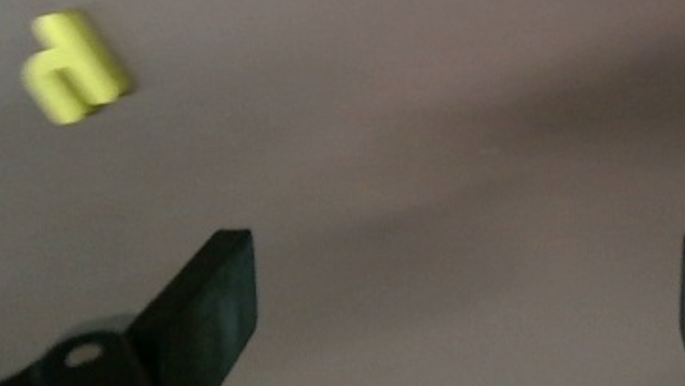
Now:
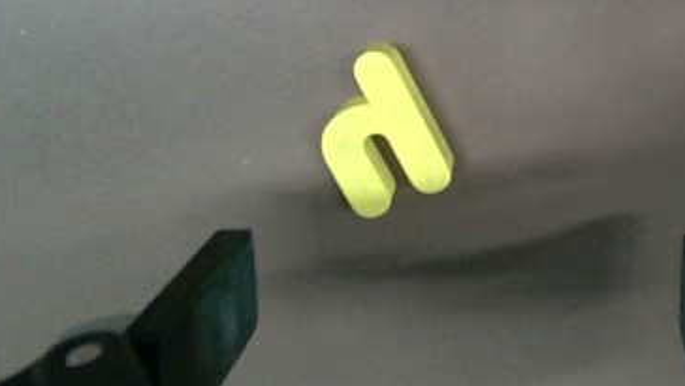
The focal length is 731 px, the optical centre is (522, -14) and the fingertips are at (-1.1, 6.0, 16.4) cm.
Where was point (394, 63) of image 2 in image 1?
[71, 20]
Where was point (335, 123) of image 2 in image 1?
[29, 61]
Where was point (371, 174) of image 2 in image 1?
[58, 94]
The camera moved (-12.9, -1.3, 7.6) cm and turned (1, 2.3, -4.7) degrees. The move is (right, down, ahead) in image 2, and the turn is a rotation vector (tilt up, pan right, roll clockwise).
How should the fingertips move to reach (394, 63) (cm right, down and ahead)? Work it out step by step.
In image 1: (71, 20)
Lens distortion: small
Without the rotation = (71, 20) rotated by (-1, -2.3, 4.7) degrees = (27, -5)
Shift in x = 27 - 394 = -367 px
Pixels from centre = 27 - 522 = -495 px
Depth = (focal length * move right - pixels from centre * move ahead) / shift = (731 * (-12.9) - (-495) * 7.6) / (-367) = (-9429.9 - (-3762)) / (-367) = -5667.9 / (-367) = 15.4 cm
Right of the camera = (x - centre x) * depth / focal length = (394 - 522) * 15.4 / 731 = -2.7 cm
Down from the camera = (y - centre y) * depth / focal length = (63 - (-14)) * 15.4 / 731 = 1.6 cm
Offset = (right, down, depth) - fingertips = (-2.7, 1.6, 15.4) - (-1.1, 6.0, 16.4) = (-1.6, -4.4, -1.0) cm
If I closed now, would that point be between the fingertips? no
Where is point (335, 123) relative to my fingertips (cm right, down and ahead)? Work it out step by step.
In image 1: (29, 61)
Lens distortion: small
Without the rotation = (29, 61) rotated by (-1, -2.3, 4.7) degrees = (-21, 33)
Shift in x = -21 - 335 = -356 px
Pixels from centre = -21 - 522 = -543 px
Depth = (focal length * move right - pixels from centre * move ahead) / shift = (731 * (-12.9) - (-543) * 7.6) / (-356) = (-9429.9 - (-4126.8)) / (-356) = -5303.1 / (-356) = 14.9 cm
Right of the camera = (x - centre x) * depth / focal length = (335 - 522) * 14.9 / 731 = -3.8 cm
Down from the camera = (y - centre y) * depth / focal length = (123 - (-14)) * 14.9 / 731 = 2.8 cm
Offset = (right, down, depth) - fingertips = (-3.8, 2.8, 14.9) - (-1.1, 6.0, 16.4) = (-2.7, -3.2, -1.5) cm
If I closed now, would that point be between the fingertips? no
